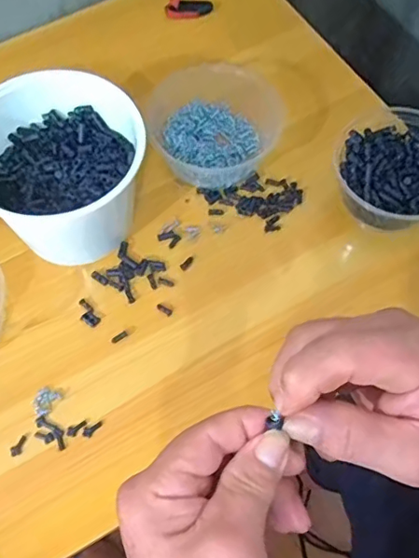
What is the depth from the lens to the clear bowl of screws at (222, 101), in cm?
57.7
